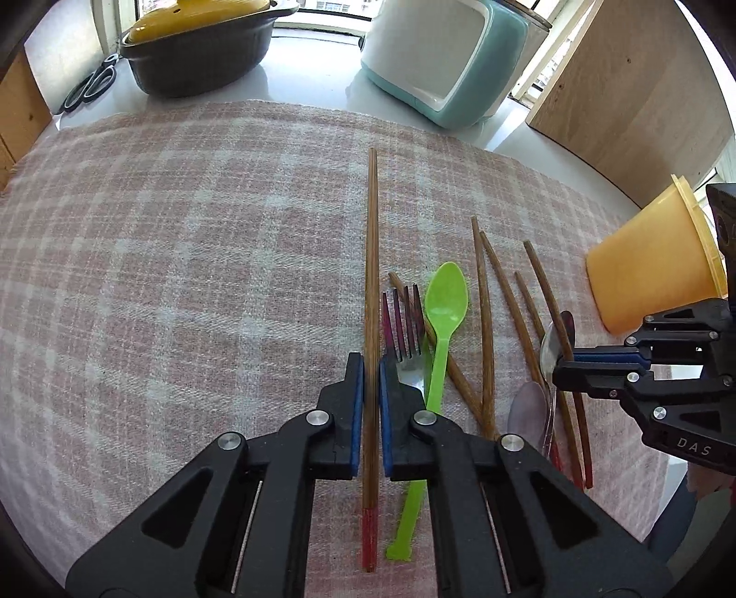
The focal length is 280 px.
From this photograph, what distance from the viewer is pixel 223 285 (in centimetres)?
13.5

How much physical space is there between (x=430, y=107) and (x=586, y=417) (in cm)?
29.7

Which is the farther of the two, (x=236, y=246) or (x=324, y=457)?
(x=236, y=246)

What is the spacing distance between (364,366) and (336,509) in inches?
3.09

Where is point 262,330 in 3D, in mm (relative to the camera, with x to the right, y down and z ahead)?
(-52, 20, 132)

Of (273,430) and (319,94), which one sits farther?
(319,94)

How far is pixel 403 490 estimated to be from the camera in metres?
0.12

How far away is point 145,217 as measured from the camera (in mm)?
133

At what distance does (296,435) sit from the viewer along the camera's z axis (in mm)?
70

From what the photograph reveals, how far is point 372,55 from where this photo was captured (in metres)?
0.21

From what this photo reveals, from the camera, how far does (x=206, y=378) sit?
0.383 feet

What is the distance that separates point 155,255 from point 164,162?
78 millimetres

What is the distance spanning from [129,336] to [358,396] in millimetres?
127

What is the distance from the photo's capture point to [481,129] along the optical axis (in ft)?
0.84

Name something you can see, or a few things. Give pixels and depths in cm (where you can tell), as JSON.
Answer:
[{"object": "checked cloth", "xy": [184, 257], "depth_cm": 13.3}, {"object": "chopstick", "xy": [370, 285]}]

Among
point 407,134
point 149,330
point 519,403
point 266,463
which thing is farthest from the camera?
point 407,134

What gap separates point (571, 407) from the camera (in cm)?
16.3

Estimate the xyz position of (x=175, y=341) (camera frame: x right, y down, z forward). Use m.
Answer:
(-0.098, 0.026, 0.118)
